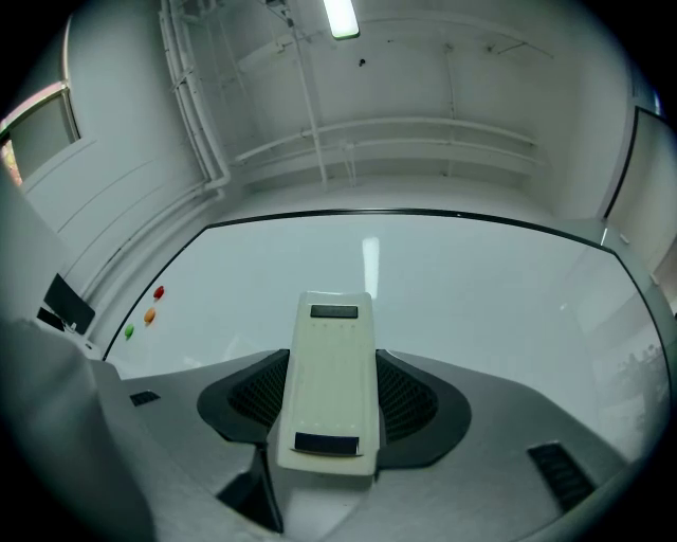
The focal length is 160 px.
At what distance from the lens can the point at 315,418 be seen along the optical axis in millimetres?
66

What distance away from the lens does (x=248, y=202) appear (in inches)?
75.52

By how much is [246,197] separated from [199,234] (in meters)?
2.258

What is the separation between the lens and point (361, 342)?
9.1cm

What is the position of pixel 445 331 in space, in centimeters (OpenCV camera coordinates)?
(8.7, 4.8, 11.0)

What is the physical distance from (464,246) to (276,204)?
1.771 metres

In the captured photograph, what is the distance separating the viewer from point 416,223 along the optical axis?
0.713 feet

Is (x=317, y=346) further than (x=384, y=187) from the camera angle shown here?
No

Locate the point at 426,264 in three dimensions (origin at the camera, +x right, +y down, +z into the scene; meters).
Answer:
(0.098, -0.009, 0.162)

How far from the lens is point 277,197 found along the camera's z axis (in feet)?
5.817

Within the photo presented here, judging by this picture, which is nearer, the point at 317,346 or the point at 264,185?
the point at 317,346

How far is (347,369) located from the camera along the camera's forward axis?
0.081m

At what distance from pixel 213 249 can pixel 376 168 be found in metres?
1.935

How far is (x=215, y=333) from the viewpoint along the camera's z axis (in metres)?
0.145

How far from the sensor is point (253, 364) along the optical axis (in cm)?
6.9

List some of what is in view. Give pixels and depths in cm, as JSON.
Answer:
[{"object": "cream eraser", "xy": [330, 382], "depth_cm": 7.7}, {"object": "whiteboard", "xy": [476, 287], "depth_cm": 13.0}]

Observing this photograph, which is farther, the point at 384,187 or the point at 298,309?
the point at 384,187

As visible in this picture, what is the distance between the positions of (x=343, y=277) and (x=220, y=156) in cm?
207.7
